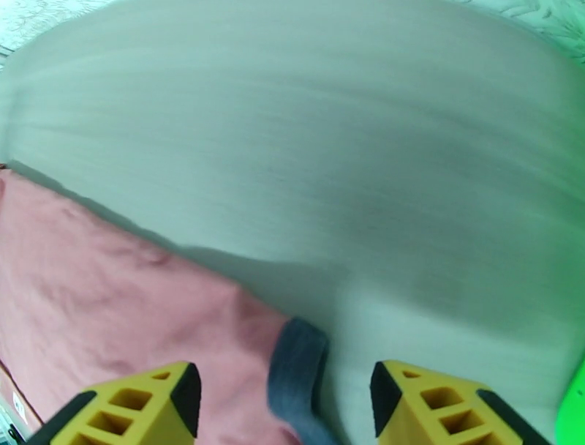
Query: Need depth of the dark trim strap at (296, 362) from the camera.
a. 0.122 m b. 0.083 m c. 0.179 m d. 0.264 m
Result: a.
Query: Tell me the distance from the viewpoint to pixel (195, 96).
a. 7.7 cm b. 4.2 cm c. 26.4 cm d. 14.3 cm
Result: d.
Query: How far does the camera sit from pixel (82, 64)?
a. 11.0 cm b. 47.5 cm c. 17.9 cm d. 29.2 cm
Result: c.
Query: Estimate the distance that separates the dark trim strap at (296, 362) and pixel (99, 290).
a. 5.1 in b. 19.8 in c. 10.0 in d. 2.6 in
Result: a.
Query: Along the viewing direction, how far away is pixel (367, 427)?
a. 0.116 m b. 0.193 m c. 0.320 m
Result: a.
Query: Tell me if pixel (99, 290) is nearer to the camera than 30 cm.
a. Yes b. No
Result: a.
